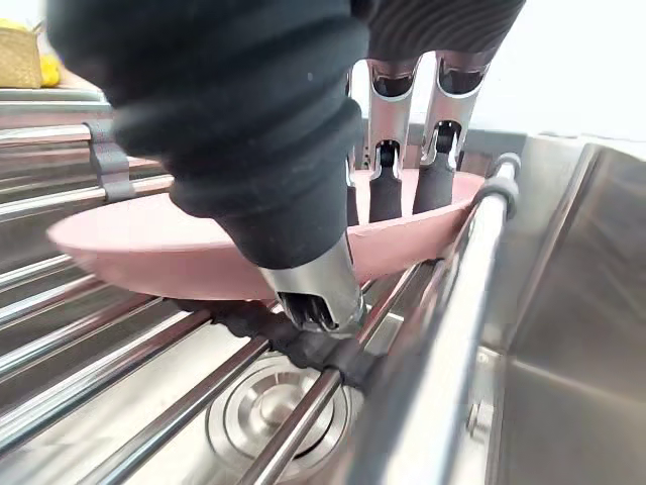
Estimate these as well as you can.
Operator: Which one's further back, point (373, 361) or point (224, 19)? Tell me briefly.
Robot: Point (373, 361) is further.
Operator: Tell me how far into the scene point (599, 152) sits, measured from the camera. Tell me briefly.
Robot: It's 213 mm away.
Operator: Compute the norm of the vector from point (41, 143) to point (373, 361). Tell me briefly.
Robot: It comes to 230 mm.
